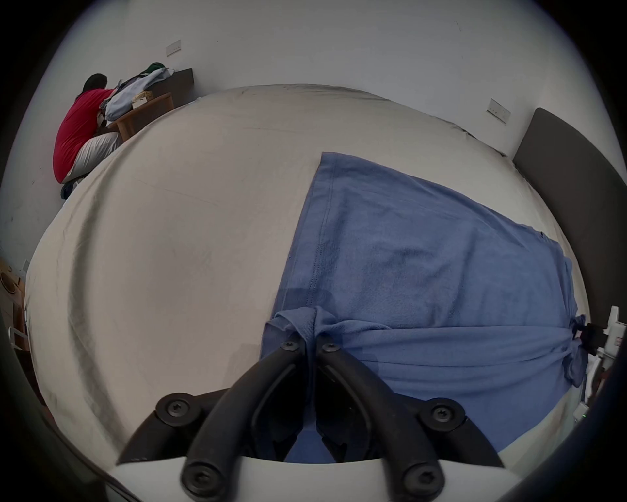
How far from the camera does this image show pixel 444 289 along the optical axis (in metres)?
0.153

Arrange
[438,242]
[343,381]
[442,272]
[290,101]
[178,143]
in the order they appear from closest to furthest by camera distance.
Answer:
[343,381] < [442,272] < [438,242] < [178,143] < [290,101]

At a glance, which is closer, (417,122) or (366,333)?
(366,333)

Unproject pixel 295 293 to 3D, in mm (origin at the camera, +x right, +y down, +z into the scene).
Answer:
(-14, 31, 138)

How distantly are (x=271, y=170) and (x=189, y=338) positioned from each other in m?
0.201

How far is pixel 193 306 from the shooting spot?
11.7cm

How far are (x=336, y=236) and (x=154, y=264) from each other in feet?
0.572

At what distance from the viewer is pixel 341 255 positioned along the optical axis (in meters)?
0.169

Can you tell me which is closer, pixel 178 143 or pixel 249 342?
pixel 249 342

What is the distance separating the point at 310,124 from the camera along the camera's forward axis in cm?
32.8

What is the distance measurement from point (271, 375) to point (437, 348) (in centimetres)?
13.9

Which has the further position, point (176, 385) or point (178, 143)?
point (178, 143)

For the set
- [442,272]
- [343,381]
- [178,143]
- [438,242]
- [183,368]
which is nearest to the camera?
[343,381]

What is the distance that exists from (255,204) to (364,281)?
0.130 metres

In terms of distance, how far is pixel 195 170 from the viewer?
0.709ft

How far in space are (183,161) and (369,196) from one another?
29.1 cm

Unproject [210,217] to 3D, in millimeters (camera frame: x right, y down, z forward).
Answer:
(-104, -35, 167)

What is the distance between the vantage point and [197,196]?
0.605ft

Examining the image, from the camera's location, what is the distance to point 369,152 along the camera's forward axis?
10.52 inches

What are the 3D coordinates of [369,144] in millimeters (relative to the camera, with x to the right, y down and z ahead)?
(100, -193, 288)

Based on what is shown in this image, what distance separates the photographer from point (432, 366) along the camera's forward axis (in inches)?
4.58

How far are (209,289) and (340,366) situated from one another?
0.352ft

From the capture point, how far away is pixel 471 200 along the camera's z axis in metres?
0.210
